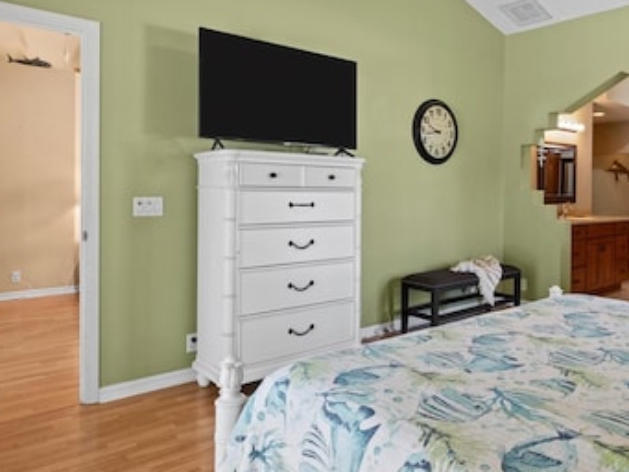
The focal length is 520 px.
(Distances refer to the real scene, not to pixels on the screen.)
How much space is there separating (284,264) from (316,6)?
1.93m

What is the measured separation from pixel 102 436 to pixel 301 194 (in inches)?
61.8

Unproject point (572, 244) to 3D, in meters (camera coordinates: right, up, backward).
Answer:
(2.59, -0.09, -4.90)

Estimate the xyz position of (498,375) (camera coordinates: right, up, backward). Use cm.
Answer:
(54, -41, -149)

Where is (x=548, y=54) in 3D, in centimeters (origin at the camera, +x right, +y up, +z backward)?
(220, 171, -449)

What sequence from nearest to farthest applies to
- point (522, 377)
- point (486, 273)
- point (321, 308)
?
point (522, 377) → point (321, 308) → point (486, 273)

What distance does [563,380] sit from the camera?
141cm

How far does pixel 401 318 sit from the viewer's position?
172 inches

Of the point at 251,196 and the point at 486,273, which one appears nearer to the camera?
the point at 251,196

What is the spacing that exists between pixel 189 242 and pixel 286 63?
4.20 feet

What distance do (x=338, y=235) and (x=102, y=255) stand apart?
1.34 meters

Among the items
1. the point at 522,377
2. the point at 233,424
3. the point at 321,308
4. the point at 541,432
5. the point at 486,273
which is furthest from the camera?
the point at 486,273

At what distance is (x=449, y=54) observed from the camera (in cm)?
449

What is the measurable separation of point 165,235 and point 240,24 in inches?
56.5

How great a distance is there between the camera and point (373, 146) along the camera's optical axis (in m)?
4.11

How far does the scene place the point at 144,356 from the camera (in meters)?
3.41

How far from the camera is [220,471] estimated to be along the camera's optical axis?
177 centimetres

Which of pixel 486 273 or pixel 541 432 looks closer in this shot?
pixel 541 432

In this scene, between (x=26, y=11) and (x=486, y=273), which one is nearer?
(x=26, y=11)

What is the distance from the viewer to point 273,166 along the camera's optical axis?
3.11 metres

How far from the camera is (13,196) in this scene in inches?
248

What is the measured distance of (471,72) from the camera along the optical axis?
183 inches

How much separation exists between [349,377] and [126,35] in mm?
2558
